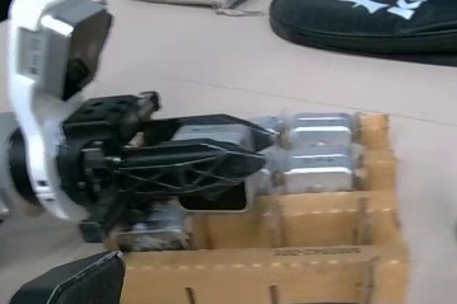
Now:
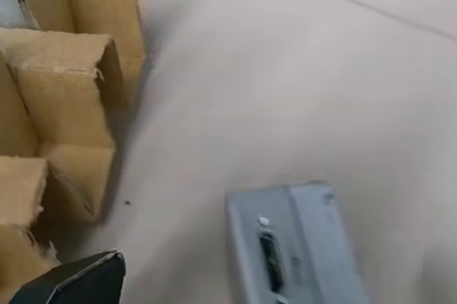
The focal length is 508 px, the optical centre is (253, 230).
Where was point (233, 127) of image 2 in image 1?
[446, 182]
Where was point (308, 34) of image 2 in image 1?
out of view
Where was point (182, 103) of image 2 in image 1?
[417, 176]
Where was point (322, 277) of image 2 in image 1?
out of view
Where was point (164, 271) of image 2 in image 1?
[440, 233]
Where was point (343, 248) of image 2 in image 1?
out of view
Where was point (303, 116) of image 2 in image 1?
out of view
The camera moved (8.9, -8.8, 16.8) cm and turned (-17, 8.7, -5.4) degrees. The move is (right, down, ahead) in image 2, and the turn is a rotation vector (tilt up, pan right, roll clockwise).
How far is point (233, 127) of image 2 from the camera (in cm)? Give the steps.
Same point in image 1: (446, 182)
Lens distortion: small
With the camera's turn undone = (446, 182) rotated by (17, -8.7, 5.4) degrees = (382, 43)
Disparity in x = 382 - 233 = 149 px
Pixels from centre = 382 - 253 = 129 px
Depth = (focal length * move right - pixels from centre * move ahead) / disparity = (508 * 8.9 - 129 * 16.8) / 149 = (4521.2 - 2167.2) / 149 = 2354 / 149 = 15.8 cm
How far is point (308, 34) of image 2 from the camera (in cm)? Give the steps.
Same point in image 1: out of view, so can't triangulate
Estimated depth: about 18.2 cm
